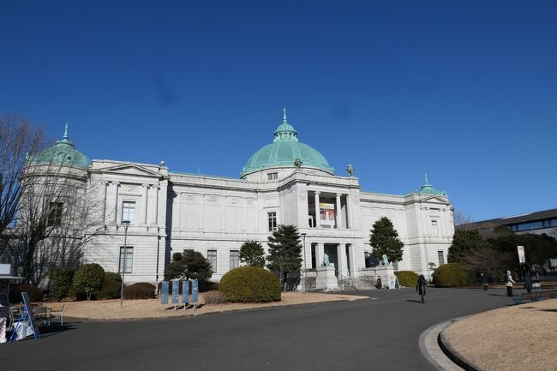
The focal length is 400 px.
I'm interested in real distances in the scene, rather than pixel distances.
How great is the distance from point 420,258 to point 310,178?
71.1 ft

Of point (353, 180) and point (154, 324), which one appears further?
point (353, 180)

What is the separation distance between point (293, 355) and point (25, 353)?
7.47 metres

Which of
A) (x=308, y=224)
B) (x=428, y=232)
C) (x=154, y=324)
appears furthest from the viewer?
(x=428, y=232)

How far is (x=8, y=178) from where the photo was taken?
28.6 m

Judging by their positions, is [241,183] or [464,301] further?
[241,183]

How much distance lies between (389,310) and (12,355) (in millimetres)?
16210

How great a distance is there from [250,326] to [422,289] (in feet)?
41.6

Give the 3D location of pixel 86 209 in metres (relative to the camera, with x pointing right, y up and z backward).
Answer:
(-19.11, -2.38, -40.12)

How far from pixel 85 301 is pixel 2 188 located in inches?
386

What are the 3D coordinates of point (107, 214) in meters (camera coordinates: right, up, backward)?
(-17.28, -2.95, -40.84)

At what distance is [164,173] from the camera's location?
44.5 meters

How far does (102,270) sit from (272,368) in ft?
89.9

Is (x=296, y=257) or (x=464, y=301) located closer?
(x=464, y=301)

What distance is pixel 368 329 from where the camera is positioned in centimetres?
1433

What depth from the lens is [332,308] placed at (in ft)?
74.9

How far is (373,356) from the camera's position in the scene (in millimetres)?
9852

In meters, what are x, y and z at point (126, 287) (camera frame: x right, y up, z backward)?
(-12.28, -8.24, -32.62)

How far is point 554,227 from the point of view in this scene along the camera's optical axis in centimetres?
7525

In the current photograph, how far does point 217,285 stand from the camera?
130 ft

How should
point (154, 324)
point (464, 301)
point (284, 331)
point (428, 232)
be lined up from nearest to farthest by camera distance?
point (284, 331) < point (154, 324) < point (464, 301) < point (428, 232)

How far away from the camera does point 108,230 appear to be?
4016cm

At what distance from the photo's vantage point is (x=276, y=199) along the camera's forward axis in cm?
5278
